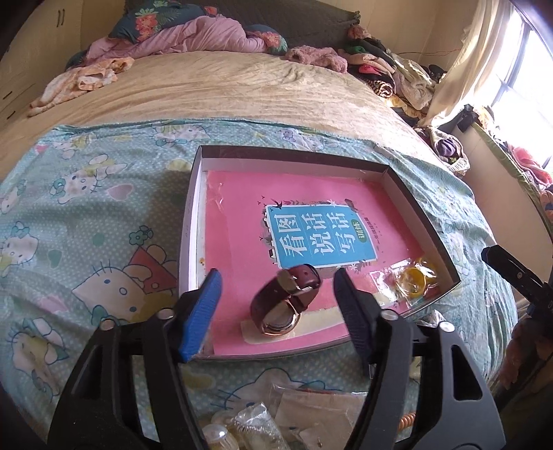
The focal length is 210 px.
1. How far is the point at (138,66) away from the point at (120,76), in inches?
About 6.4 inches apart.
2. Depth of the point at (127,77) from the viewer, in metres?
Its depth is about 0.515 metres.
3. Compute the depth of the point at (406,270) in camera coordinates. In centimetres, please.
20.9 centimetres, roughly.
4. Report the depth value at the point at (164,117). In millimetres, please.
About 329 millimetres from the camera.
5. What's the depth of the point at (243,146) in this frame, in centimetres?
About 25.1 centimetres from the camera.
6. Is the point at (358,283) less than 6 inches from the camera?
No.
